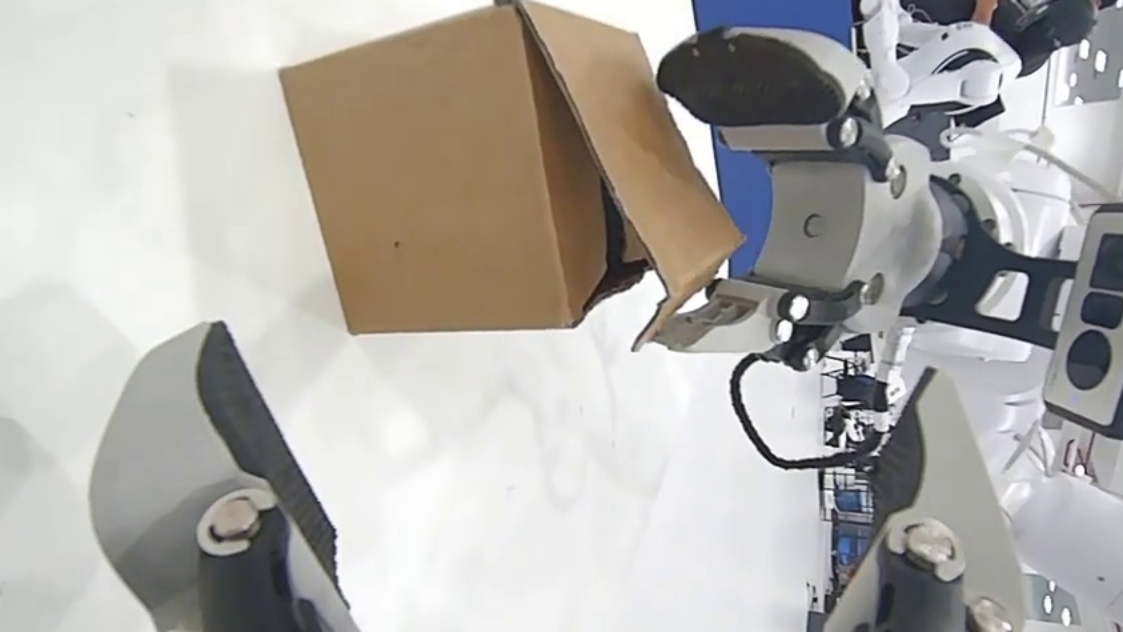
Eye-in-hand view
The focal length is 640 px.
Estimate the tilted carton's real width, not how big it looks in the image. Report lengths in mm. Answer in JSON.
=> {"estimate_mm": 114}
